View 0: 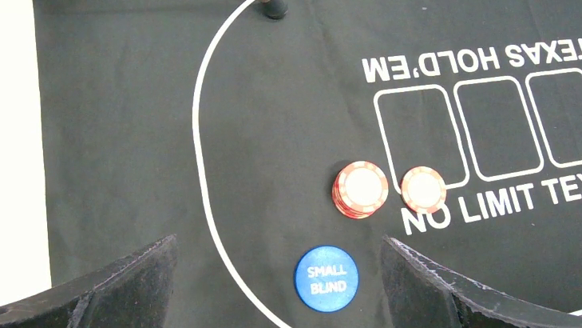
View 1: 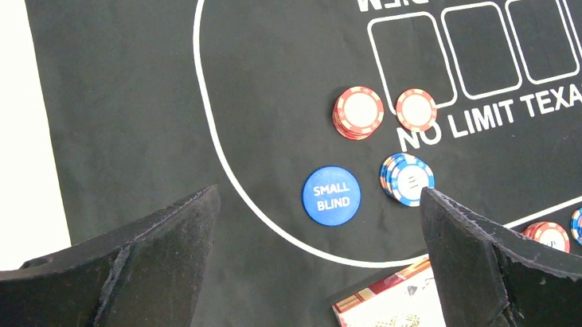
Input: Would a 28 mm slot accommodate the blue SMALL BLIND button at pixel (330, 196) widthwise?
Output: no
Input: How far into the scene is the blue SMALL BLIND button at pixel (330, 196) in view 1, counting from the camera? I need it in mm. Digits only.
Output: 280
